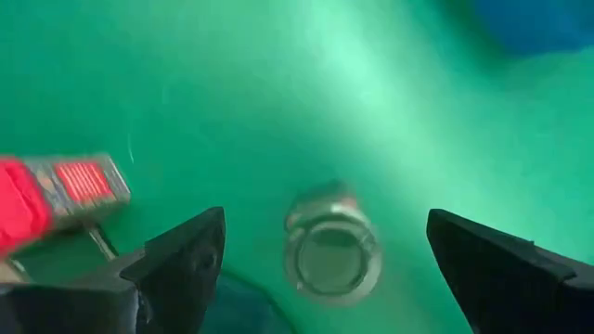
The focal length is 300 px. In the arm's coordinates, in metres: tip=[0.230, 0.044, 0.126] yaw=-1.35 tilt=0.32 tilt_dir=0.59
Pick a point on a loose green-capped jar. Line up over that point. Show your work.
Loose green-capped jar: at (331, 252)
Where the gripper would land: (332, 207)
Gap right in the image ≈ 0.001 m
Gap up in the image ≈ -0.020 m
Image right, in the arm's axes = (cos(yaw), sin(yaw)) = (cos(-1.35), sin(-1.35)) = (0.219, -0.976)
Image up, in the arm's axes = (-sin(yaw), cos(yaw)) = (0.976, 0.219)
Move = gap right × image right + gap up × image up = 0.001 × (0.219, -0.976) + (-0.020) × (0.976, 0.219) = (-0.019, -0.005) m
New position = tip + move = (0.230, 0.044) + (-0.019, -0.005) = (0.211, 0.039) m
Length of the move = √((-0.019)² + (-0.005)²) = 0.01965 m
Lined up before moving (within 0.02 m)? 0.01965 < 0.02, so yes
